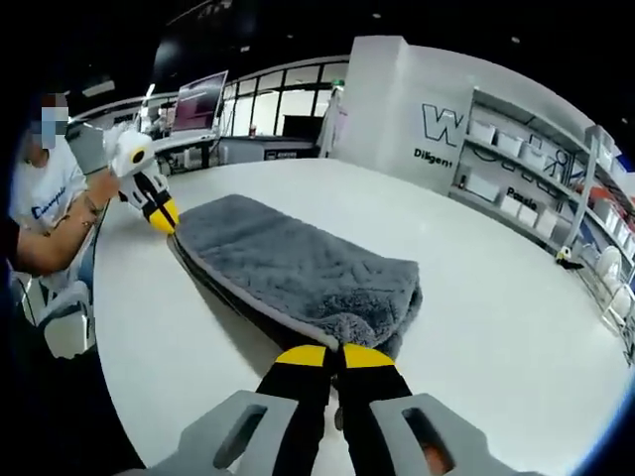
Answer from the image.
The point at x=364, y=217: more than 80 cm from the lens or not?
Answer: No.
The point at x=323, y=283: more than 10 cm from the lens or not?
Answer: Yes.
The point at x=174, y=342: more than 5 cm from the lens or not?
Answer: Yes.
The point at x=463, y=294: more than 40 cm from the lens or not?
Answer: No.
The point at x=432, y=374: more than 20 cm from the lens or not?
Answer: No.
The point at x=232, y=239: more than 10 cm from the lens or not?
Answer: Yes.
